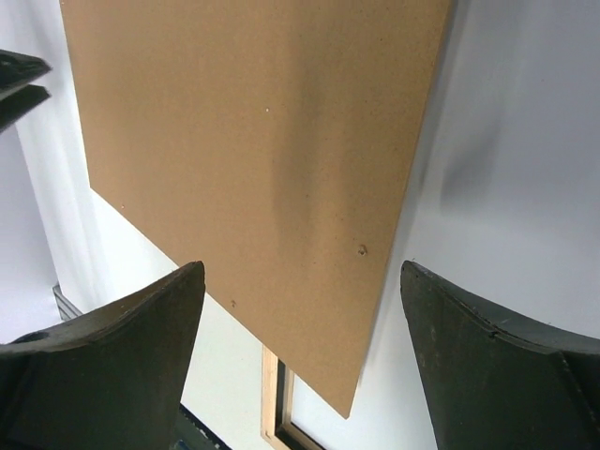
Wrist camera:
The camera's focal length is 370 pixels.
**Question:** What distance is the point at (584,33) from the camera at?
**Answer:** About 0.127 meters from the camera.

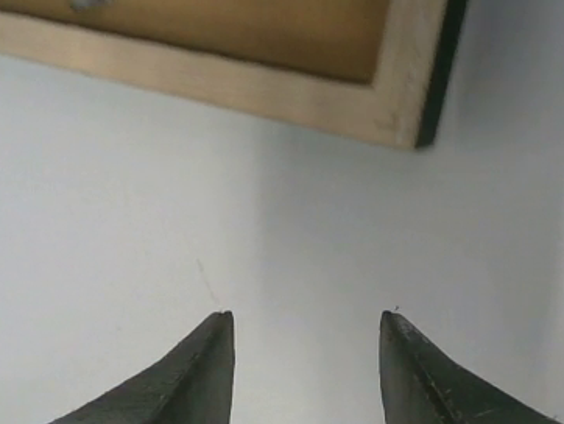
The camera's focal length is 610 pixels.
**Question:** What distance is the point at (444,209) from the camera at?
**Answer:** About 0.172 meters from the camera.

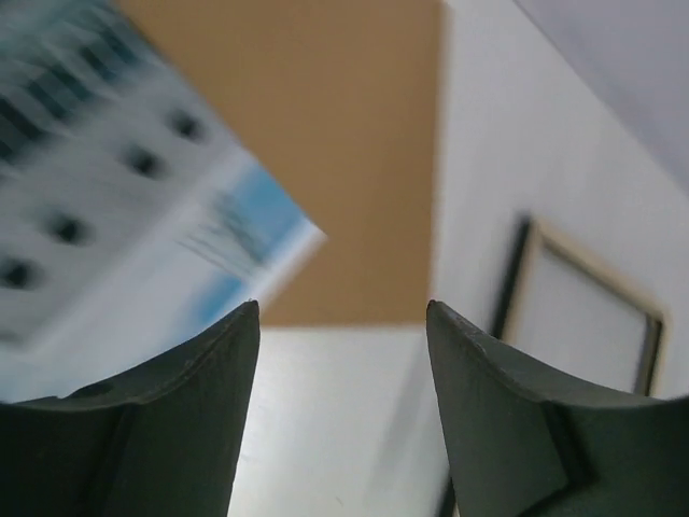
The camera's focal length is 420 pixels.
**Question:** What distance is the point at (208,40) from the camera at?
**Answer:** About 0.276 meters from the camera.

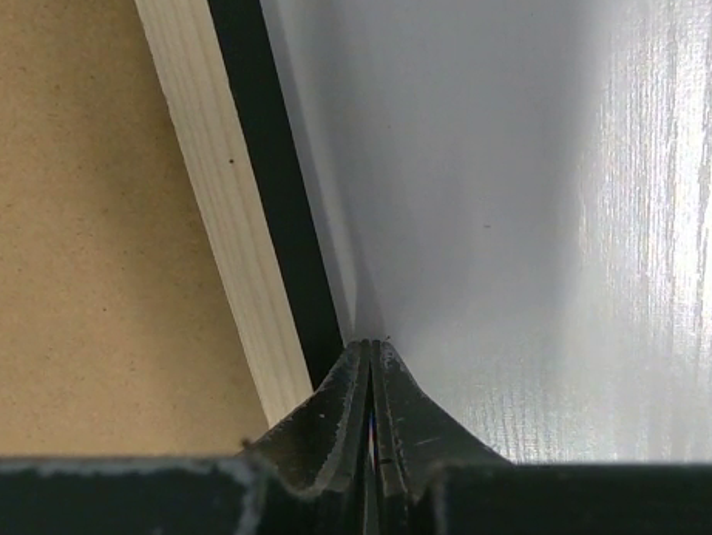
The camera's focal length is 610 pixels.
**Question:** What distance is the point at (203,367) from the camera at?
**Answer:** About 0.169 meters from the camera.

